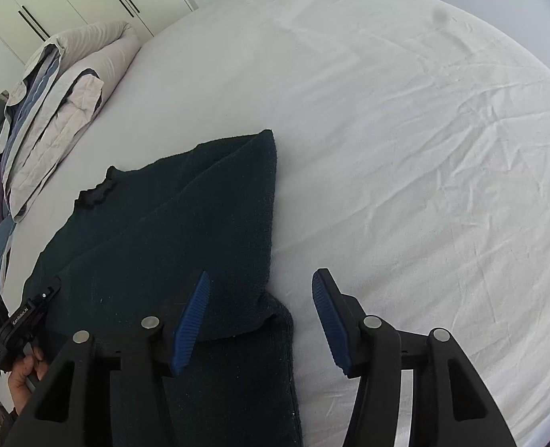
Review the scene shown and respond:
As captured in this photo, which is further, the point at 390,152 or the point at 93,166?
the point at 93,166

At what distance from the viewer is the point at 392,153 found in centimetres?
16.3

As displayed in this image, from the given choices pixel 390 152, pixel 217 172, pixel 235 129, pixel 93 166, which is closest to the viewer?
pixel 390 152

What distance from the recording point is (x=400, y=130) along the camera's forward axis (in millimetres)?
168

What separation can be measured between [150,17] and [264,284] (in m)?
2.203

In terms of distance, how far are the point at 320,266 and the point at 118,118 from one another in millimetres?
527

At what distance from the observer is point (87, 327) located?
0.643 ft

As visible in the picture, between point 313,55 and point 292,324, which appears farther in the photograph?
point 313,55

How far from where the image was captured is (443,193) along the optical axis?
13.7 cm

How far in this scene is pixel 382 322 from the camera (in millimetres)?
78

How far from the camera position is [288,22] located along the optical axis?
0.330 meters

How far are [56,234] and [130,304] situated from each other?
0.293 m

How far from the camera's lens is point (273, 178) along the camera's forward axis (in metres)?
0.179

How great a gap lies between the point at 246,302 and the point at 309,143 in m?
0.135

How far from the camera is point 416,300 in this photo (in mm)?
120

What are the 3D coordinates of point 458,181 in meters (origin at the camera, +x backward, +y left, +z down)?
(-0.134, -0.129, -0.027)

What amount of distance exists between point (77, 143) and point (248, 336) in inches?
28.38

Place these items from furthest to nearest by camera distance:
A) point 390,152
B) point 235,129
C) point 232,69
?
point 232,69 → point 235,129 → point 390,152

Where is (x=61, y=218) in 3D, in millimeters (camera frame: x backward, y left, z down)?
(-351, 424, -4)

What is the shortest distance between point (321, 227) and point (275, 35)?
354mm

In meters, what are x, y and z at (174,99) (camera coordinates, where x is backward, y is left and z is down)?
(-0.340, 0.162, -0.202)

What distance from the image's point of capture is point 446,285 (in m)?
0.116

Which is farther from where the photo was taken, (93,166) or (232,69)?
(93,166)
